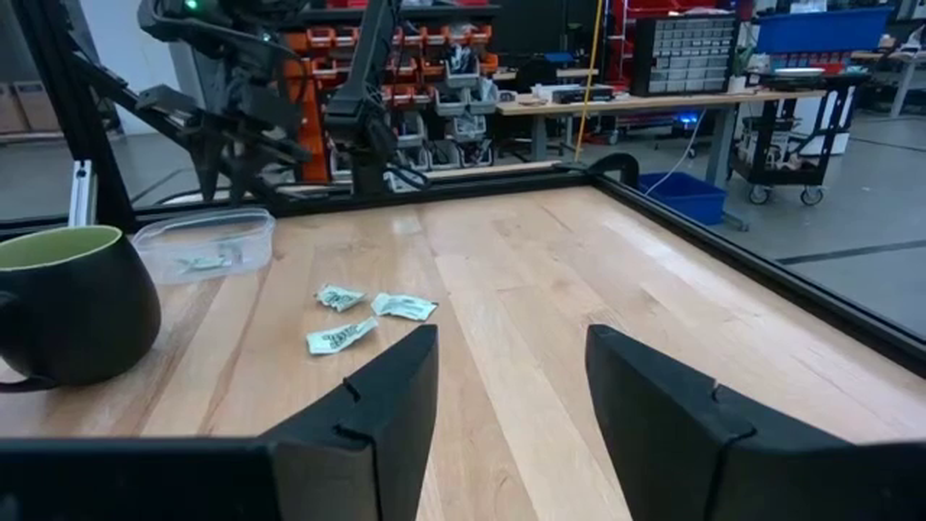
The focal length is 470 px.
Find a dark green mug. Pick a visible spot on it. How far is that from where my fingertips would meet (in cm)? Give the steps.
Where the fingertips would meet: at (510, 341), depth ≈ 10.9 cm
Dark green mug: at (78, 294), depth ≈ 32.3 cm
Ahead = object depth - fingertip depth = 32.3 - 10.9 = 21.4 cm
Right of the fingertips ≈ -28.0 cm
Down from the fingertips ≈ 0.4 cm
Total distance = √(ahead² + right² + down²) = √(21.4² + (-28.0)² + 0.4²) = 35.2 cm
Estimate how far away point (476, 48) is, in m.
2.19
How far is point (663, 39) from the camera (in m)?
2.39
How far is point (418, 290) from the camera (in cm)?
48.0
